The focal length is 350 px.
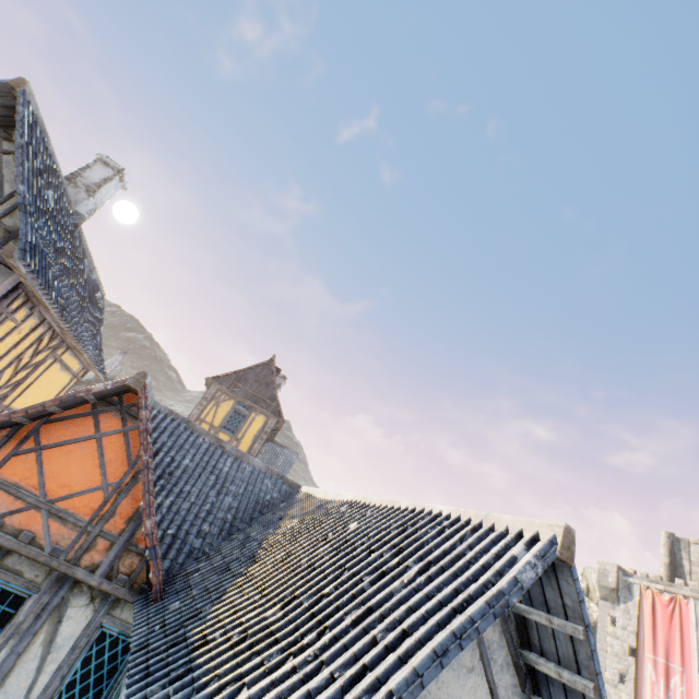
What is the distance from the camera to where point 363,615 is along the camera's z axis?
10.6 feet

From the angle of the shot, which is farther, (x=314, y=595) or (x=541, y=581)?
(x=314, y=595)

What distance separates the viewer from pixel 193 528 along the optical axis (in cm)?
727

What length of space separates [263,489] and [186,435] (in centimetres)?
242

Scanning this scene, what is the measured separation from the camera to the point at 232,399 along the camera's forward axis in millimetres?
19422

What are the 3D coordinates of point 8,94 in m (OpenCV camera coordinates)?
(-6.84, -5.11, 7.01)

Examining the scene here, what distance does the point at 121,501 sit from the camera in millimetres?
6043

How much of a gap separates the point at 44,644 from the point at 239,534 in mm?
3256

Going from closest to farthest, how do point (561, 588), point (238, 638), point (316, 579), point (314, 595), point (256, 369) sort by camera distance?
point (561, 588), point (238, 638), point (314, 595), point (316, 579), point (256, 369)

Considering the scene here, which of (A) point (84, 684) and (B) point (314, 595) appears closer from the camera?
(B) point (314, 595)

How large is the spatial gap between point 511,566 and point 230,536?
20.9 ft

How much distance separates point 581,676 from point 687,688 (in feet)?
109

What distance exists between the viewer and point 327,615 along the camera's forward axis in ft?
11.3

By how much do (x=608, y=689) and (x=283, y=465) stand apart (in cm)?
2890

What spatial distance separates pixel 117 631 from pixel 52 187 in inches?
381

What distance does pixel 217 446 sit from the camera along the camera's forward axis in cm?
922

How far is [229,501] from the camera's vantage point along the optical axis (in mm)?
8195

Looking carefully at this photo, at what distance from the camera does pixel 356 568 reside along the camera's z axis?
407 centimetres

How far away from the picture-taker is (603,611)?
28.4 meters

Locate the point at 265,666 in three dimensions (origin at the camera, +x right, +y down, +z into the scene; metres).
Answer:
(-0.71, 2.71, 2.98)

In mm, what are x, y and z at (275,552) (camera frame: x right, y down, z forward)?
(-1213, 3333, 5750)

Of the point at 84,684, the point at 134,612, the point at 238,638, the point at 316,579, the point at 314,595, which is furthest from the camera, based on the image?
the point at 84,684

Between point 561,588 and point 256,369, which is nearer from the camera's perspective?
point 561,588
